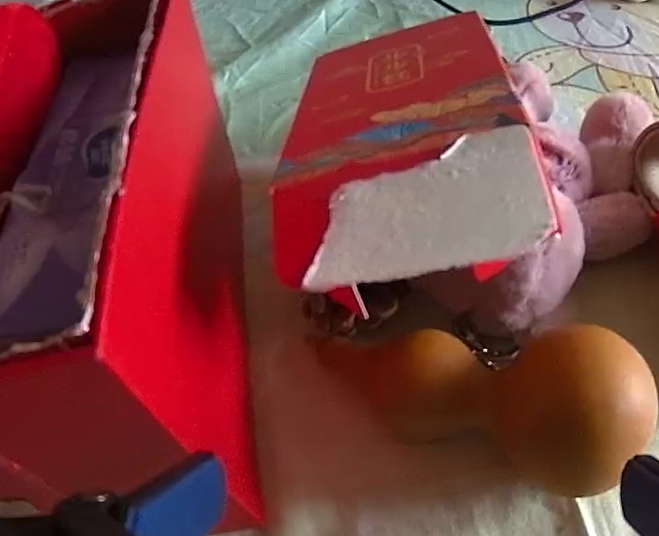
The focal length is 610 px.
Depth comparison of the spot at pixel [92, 222] and the spot at pixel [243, 231]: the farther is the spot at pixel [243, 231].
From the lens, the spot at pixel [222, 407] is about 7.7 inches away.
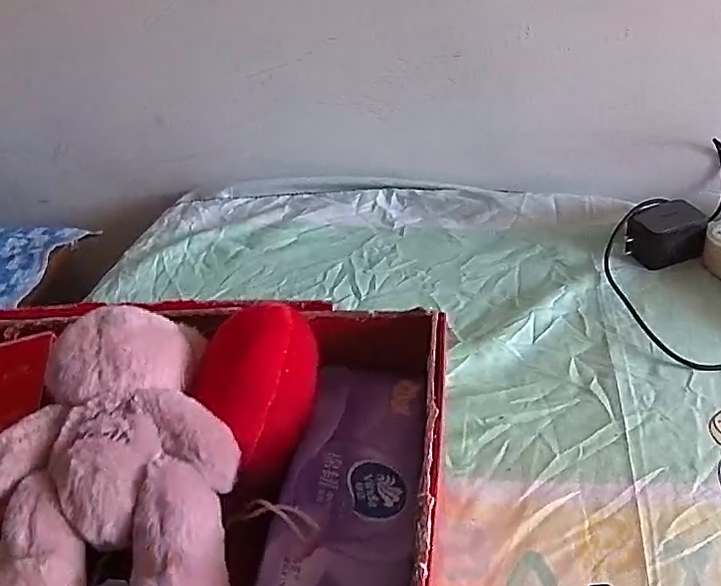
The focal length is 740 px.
Depth comparison of the spot at pixel [213, 397] and the spot at pixel [318, 148]: the farther is the spot at pixel [318, 148].
From the lens, the spot at pixel [365, 473] is about 11.5 inches away.
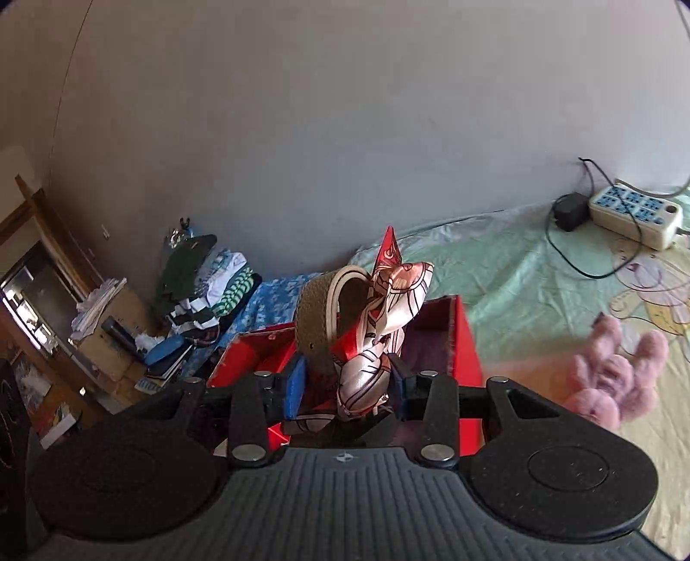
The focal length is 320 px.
Depth comparison of the spot at pixel [340, 252] and the spot at pixel [228, 240]: the farther is the spot at pixel [228, 240].
From the lens, the spot at pixel [442, 436] is about 2.5 inches away.
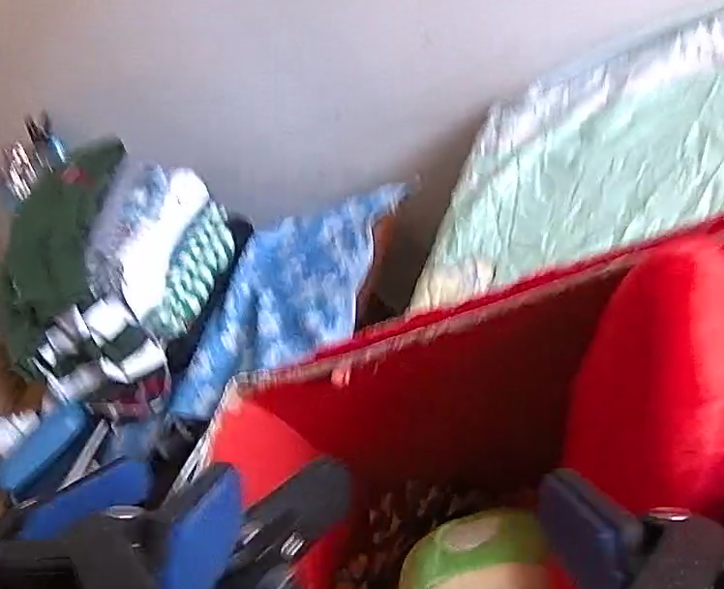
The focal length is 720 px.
Depth comparison of the spot at pixel [577, 130] and the spot at pixel [147, 69]: the farther is the spot at pixel [147, 69].
From the lens, the spot at pixel [507, 257] is about 18.9 inches away.
